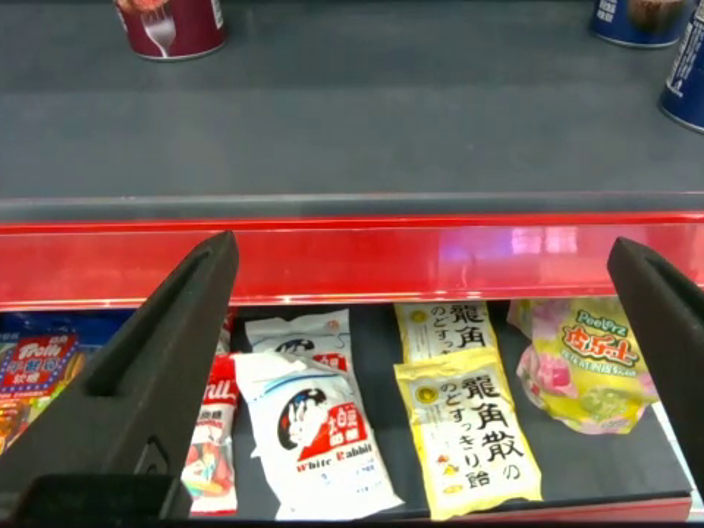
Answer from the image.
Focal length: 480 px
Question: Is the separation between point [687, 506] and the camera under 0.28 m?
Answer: Nope

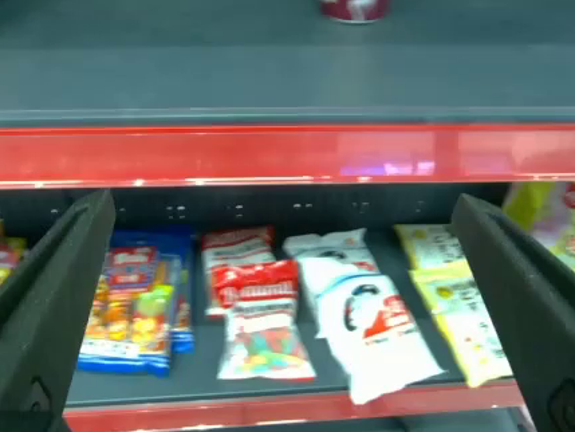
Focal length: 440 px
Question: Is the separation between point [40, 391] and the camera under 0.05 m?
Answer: Nope

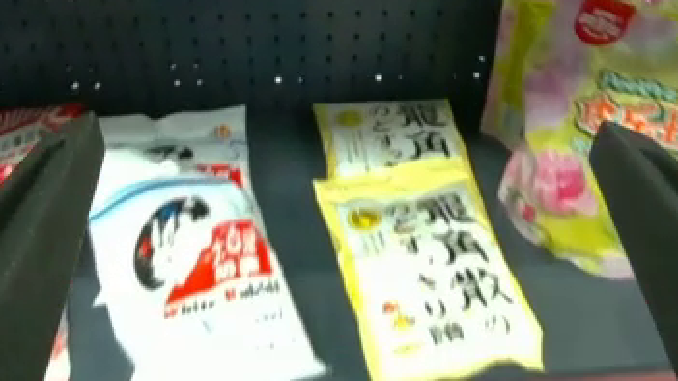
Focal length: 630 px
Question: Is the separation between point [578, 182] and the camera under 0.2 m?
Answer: Nope

